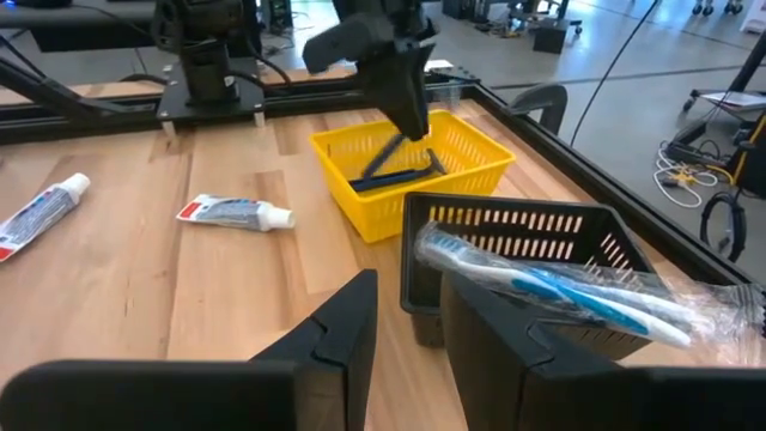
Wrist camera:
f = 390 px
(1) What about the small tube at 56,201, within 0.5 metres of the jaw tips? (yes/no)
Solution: Yes.
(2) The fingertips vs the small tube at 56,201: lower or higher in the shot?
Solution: Lower.
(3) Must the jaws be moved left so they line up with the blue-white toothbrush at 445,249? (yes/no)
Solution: No.
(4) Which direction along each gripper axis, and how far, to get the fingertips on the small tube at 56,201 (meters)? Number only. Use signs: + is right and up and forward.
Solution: (-0.290, -0.048, 0.220)
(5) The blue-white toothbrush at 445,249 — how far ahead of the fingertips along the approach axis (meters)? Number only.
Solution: 0.149
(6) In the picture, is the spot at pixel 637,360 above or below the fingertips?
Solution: Below.
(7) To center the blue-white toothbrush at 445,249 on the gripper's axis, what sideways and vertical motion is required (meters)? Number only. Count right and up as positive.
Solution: (0.035, -0.059)
